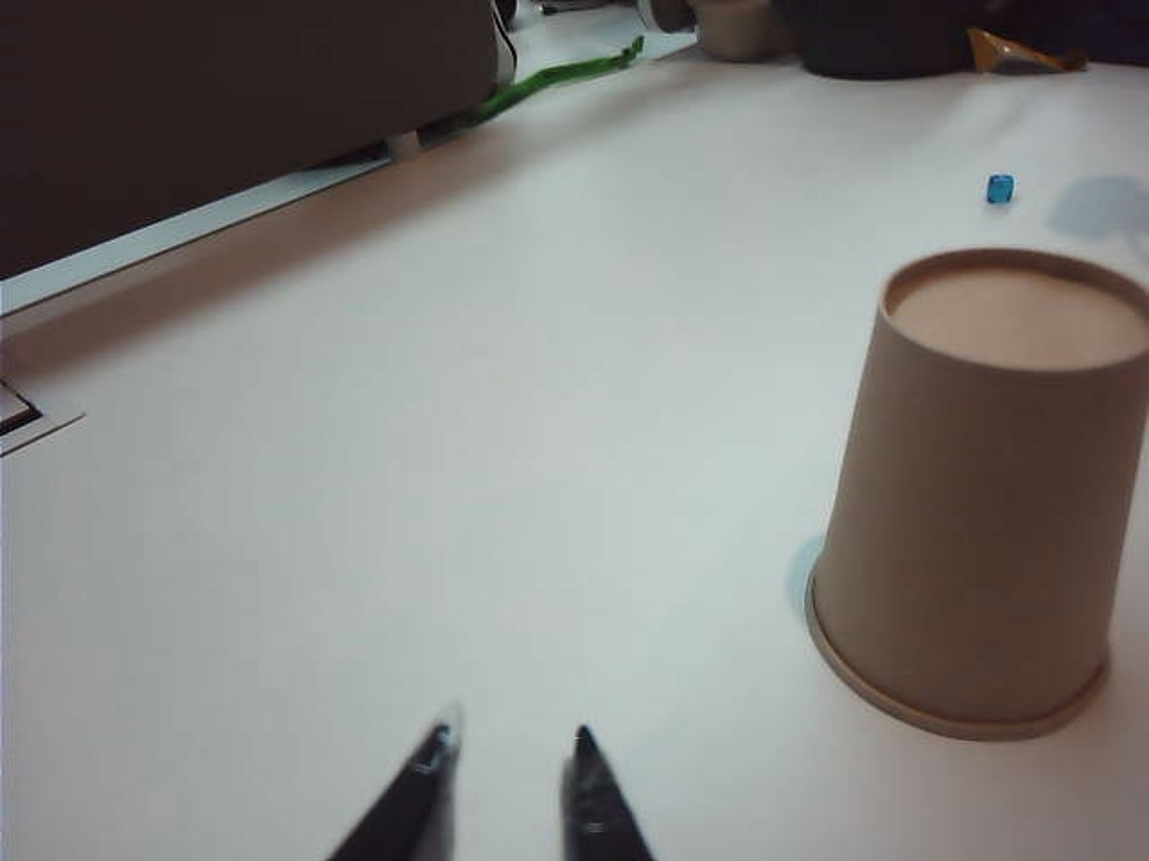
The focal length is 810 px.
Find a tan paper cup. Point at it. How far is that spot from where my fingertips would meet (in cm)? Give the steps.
Where the fingertips would meet: pixel (510, 759), depth ~ 9.5 cm
Tan paper cup: pixel (959, 601), depth ~ 17.5 cm
Forward = object depth - fingertip depth = 17.5 - 9.5 = 8.0 cm
Right of the fingertips ~ 8.8 cm
Down from the fingertips ~ -0.2 cm
Total distance = sqrt(forward**2 + right**2 + down**2) = sqrt(8.0**2 + 8.8**2 + (-0.2)**2) = 11.9 cm
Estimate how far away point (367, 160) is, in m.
0.610
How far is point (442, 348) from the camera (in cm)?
36.9
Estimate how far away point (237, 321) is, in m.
0.411
